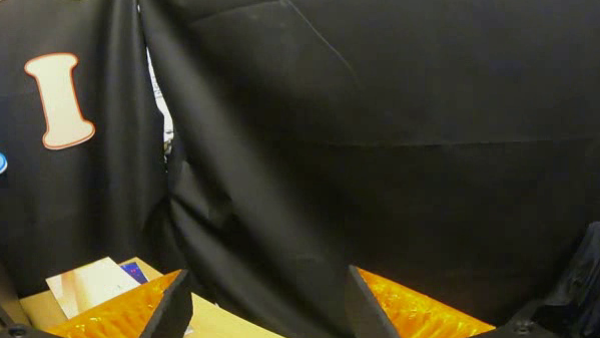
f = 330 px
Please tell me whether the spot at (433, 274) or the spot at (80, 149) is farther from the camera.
spot at (80, 149)
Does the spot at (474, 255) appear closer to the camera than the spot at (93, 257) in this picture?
yes
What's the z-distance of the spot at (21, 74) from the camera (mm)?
565
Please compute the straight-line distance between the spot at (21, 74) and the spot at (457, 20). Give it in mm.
1039
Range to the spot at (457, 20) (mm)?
471
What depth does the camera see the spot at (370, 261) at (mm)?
701
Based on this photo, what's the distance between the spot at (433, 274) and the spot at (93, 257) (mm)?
943
